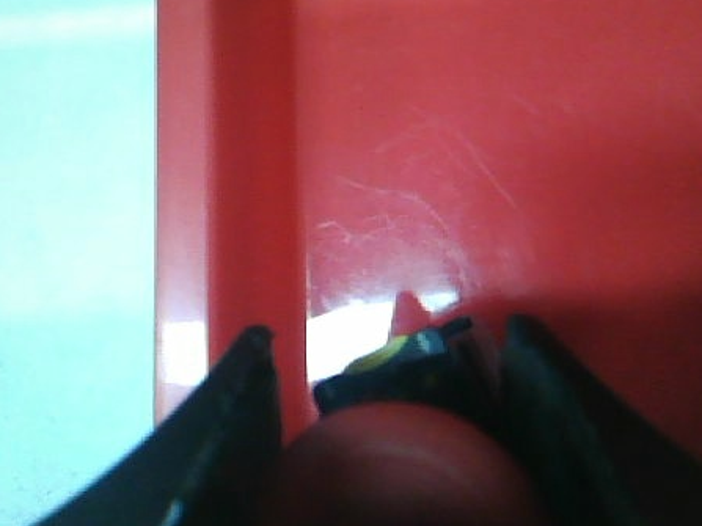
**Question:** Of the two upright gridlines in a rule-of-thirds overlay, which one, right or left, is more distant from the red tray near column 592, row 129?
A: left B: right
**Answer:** A

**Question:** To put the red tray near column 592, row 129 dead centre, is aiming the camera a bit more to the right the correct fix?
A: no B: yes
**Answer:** B

